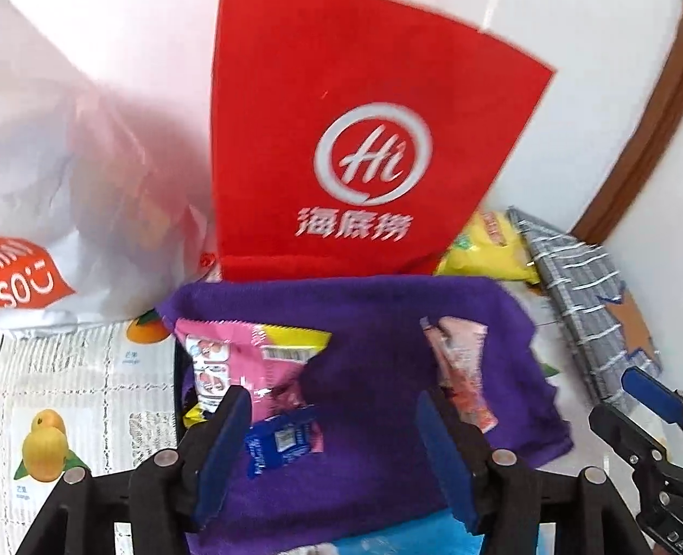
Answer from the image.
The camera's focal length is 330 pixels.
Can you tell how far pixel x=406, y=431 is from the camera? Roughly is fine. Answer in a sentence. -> The depth is 252 millimeters.
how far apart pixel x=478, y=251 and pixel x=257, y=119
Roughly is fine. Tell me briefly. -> Just about 293 millimeters.
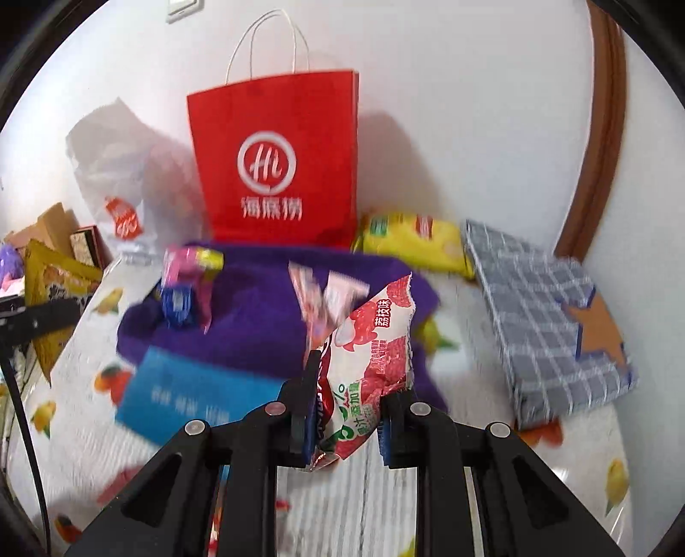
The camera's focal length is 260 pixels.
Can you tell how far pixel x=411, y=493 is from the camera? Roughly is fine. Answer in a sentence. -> The depth is 167 millimeters.
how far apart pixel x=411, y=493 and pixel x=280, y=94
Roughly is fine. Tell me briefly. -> Just about 419 millimeters.
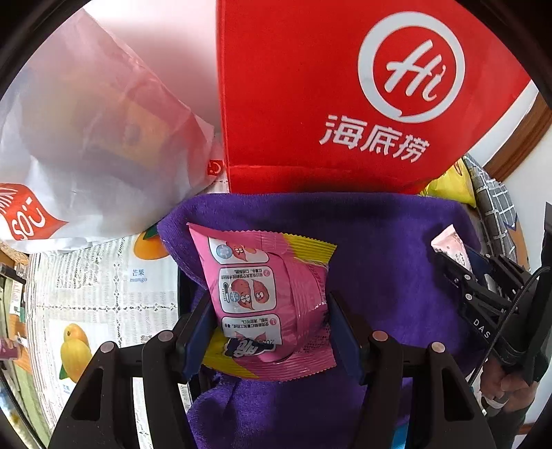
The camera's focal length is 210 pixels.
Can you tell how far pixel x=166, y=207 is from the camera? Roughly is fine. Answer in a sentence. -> The depth is 156 millimeters.
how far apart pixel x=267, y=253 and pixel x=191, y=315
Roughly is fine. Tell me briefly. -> Just about 47 millimeters.
